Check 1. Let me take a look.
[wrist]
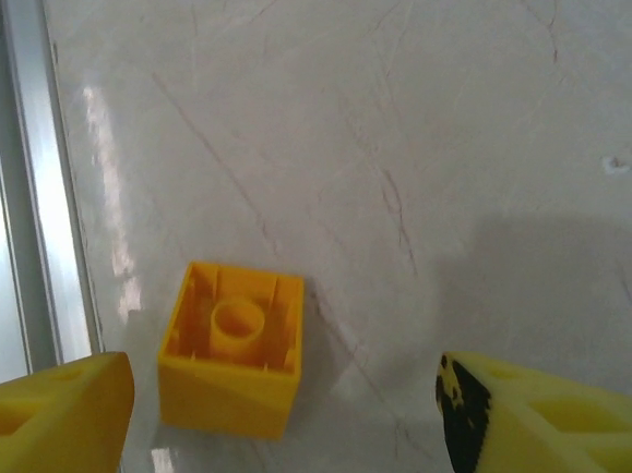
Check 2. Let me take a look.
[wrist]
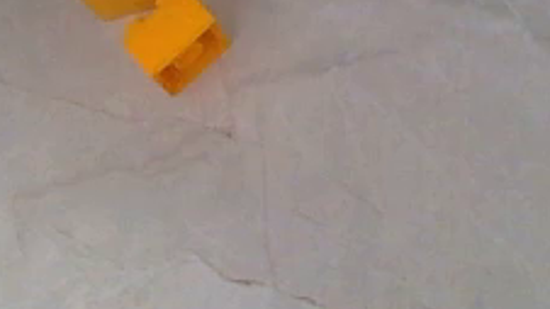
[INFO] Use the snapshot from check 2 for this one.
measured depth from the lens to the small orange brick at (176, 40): 344 mm.
